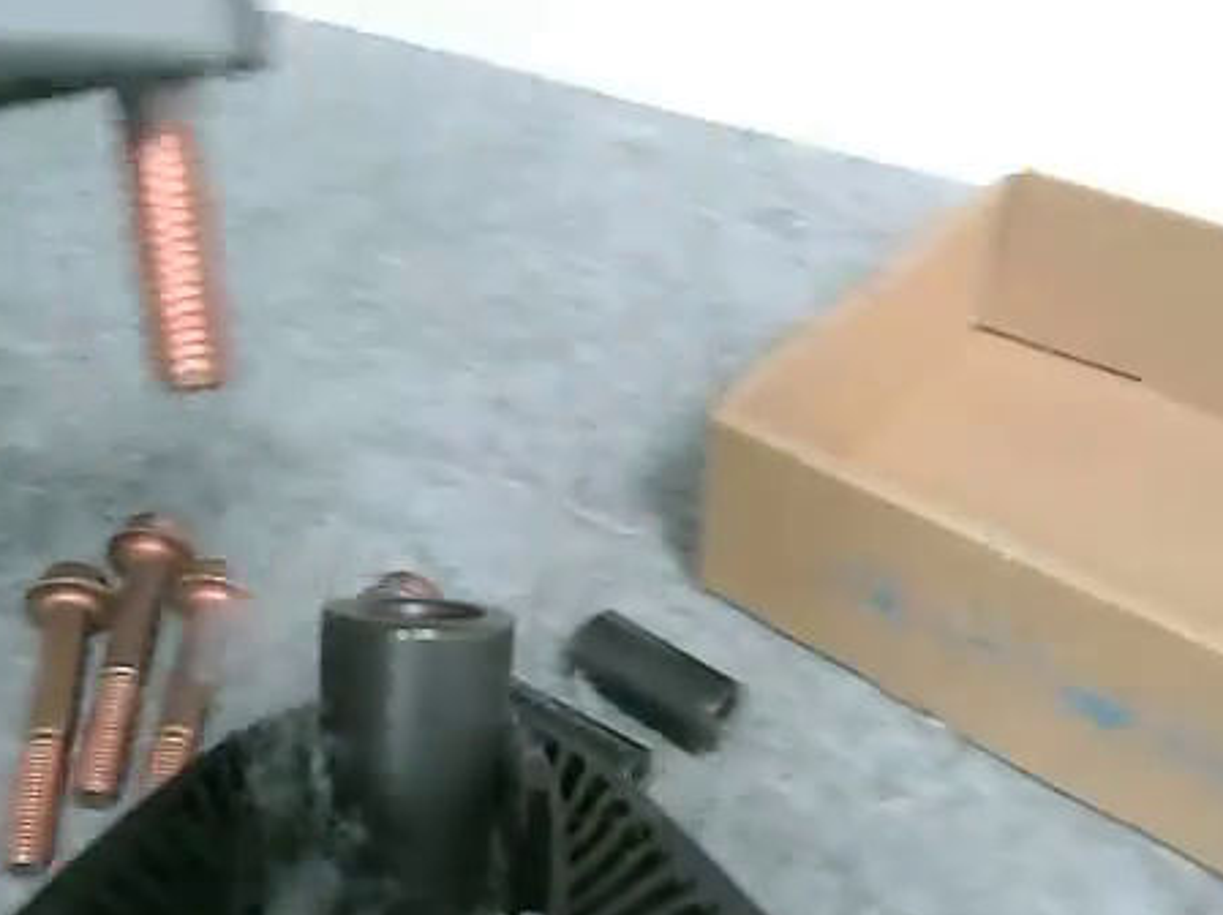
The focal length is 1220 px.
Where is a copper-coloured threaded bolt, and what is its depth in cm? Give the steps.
Position in the image: (175, 238)
Edges: (153, 94), (194, 388)
Size in pixels = √((194 − 153)² + (388 − 94)²) = 297 px
Physical size ≈ 3.0 cm
Distance from the camera = focal length × physical size / size in pixels = 1220 × 3.0 / 297 = 12.3 cm
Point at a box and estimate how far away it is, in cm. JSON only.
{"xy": [1017, 483], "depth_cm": 31.7}
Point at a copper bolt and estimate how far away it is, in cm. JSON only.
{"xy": [72, 595], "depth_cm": 28.0}
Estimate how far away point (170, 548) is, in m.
0.292
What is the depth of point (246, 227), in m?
0.438
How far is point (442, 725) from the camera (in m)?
0.113
